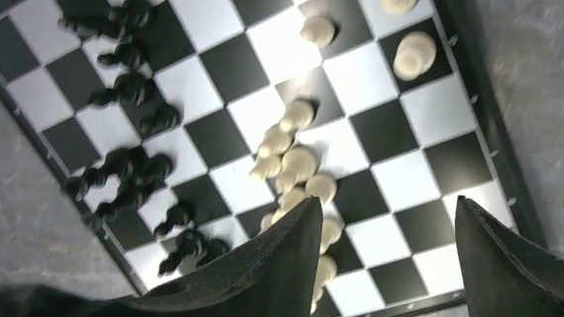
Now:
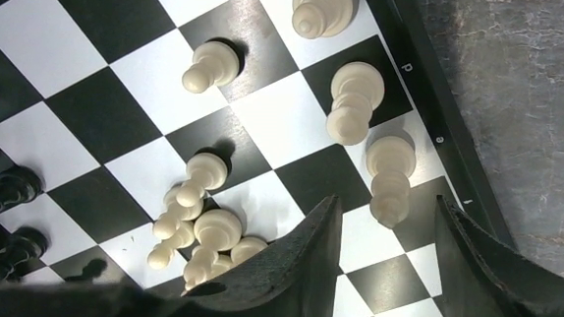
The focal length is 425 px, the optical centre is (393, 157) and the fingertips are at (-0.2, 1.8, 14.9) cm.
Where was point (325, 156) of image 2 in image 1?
[385, 108]
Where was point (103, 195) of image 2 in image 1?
[221, 132]
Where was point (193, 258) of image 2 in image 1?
[276, 187]
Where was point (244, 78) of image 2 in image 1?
[336, 44]
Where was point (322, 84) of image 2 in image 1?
[390, 50]
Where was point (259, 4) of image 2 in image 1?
out of view
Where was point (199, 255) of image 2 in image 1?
[281, 185]
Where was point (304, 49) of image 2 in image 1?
[380, 23]
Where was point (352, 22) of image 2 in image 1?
[415, 6]
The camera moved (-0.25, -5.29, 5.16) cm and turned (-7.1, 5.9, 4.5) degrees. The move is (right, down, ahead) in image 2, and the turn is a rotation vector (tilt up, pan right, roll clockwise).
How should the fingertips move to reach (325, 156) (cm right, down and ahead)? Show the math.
Same point in image 1: (385, 108)
Lens distortion: small
With the camera's turn undone = (385, 108) rotated by (7.1, -5.9, -4.5) degrees = (334, 56)
Shift in y = 56 - 156 = -100 px
Pixels from centre = 56 - 157 = -101 px
Depth = (focal length × move down - pixels from centre × move ahead) / shift = (425 × (-5.29) - (-101) × 5.16) / (-100) = (-2248.25 - (-521.16)) / (-100) = -1727.09 / (-100) = 17.3 cm
Right of the camera = (x - centre x) × depth / focal length = (325 - 393) × 17.3 / 425 = -2.8 cm
Down from the camera = (y - centre y) × depth / focal length = (156 - 157) × 17.3 / 425 = 0.0 cm
From the fingertips = (right, down, depth) - fingertips = (-2.8, 0.0, 17.3) - (-0.2, 1.8, 14.9) = (-2.6, -1.8, 2.4) cm
If I closed now, would that point be between the fingertips? no
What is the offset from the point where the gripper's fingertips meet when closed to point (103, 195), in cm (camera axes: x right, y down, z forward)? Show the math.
Same point in image 1: (221, 132)
Lens distortion: small
With the camera's turn undone = (221, 132) rotated by (7.1, -5.9, -4.5) degrees = (161, 92)
Shift in y = 92 - 195 = -103 px
Pixels from centre = 92 - 157 = -65 px
Depth = (focal length × move down - pixels from centre × move ahead) / shift = (425 × (-5.29) - (-65) × 5.16) / (-103) = (-2248.25 - (-335.4)) / (-103) = -1912.85 / (-103) = 18.6 cm
Right of the camera = (x - centre x) × depth / focal length = (103 - 393) × 18.6 / 425 = -12.7 cm
Down from the camera = (y - centre y) × depth / focal length = (195 - 157) × 18.6 / 425 = 1.7 cm
From the fingertips = (right, down, depth) - fingertips = (-12.7, 1.7, 18.6) - (-0.2, 1.8, 14.9) = (-12.5, -0.1, 3.7) cm
If I closed now, would that point be between the fingertips? no
